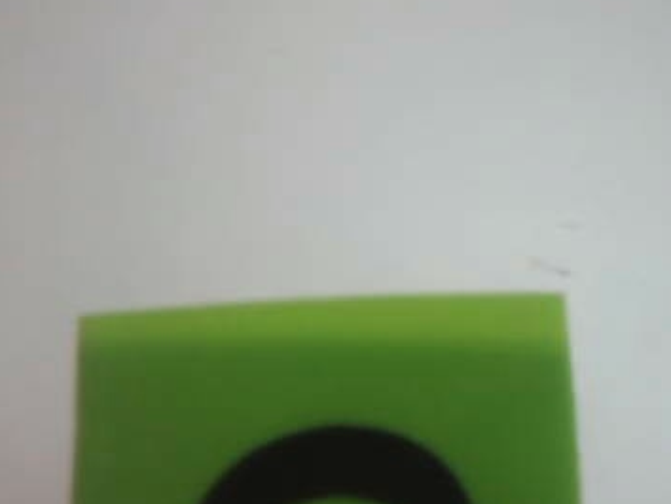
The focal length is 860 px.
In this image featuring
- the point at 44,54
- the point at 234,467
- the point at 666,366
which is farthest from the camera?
the point at 44,54

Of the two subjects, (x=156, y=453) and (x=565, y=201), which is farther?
(x=565, y=201)

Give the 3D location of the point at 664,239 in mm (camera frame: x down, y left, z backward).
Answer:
(-4, -113, -287)

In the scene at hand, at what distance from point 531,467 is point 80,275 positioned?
23.5 cm

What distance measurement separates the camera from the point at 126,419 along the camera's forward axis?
8.5 centimetres

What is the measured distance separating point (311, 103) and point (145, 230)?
0.076 meters

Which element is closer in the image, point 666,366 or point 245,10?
point 666,366

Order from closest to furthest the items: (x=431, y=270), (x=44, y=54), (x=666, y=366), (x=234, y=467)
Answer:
(x=234, y=467)
(x=666, y=366)
(x=431, y=270)
(x=44, y=54)

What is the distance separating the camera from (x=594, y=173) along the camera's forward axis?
0.301 meters

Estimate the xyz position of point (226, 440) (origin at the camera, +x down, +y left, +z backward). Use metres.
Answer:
(0.018, 0.010, -0.083)

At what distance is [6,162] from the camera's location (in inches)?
12.48

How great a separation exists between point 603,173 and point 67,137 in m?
0.193

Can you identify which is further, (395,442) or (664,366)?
(664,366)

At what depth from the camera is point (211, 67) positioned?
13.06 inches

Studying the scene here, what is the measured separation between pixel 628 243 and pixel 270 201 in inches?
4.91

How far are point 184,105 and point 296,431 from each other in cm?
25.7

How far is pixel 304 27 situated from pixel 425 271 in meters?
0.116

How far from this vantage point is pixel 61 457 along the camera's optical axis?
10.53 inches

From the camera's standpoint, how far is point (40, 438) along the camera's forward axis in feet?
0.888

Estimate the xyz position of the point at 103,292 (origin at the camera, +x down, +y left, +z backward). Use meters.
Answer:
(0.013, 0.075, -0.291)

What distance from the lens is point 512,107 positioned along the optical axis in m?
0.316

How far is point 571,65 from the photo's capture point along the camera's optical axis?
323 millimetres

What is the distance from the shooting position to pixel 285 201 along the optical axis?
0.303m
